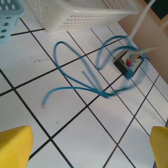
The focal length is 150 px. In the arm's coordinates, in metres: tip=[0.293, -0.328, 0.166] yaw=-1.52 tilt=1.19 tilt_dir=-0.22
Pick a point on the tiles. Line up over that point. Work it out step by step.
Tiles: at (82, 135)
Going straight down, the gripper lands at: (27, 162)
Gap right in the picture ≈ 0.086 m
Gap up in the picture ≈ 0.050 m
Picture right, in the arm's axes = (cos(yaw), sin(yaw)) = (cos(-1.52), sin(-1.52)) = (0.051, -0.999)
Picture up, in the arm's axes = (-sin(yaw), cos(yaw)) = (0.999, 0.051)
Move = gap right * picture right + gap up * picture up = 0.086 * (0.051, -0.999) + 0.050 * (0.999, 0.051) = (0.054, -0.083) m
Target = tip + move = (0.293, -0.328) + (0.054, -0.083) = (0.347, -0.411) m
Length of the move = sqrt(0.054^2 + (-0.083)^2) = 0.099 m
Lined up already (within 0.02 m)? 0.099 >= 0.02, so no
